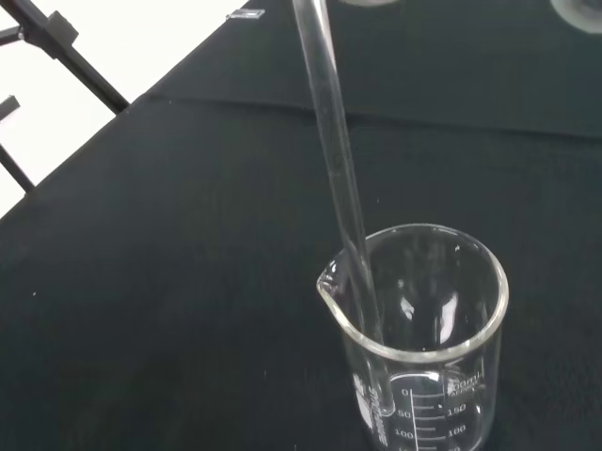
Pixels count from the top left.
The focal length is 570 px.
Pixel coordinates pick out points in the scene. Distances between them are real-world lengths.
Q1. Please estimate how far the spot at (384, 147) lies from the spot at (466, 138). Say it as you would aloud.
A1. Sixty-three millimetres.

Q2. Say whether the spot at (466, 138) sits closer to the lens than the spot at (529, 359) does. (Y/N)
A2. N.

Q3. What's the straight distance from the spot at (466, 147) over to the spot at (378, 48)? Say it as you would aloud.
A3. One hundred ninety-two millimetres.

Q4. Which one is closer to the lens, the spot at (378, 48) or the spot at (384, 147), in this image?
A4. The spot at (384, 147).

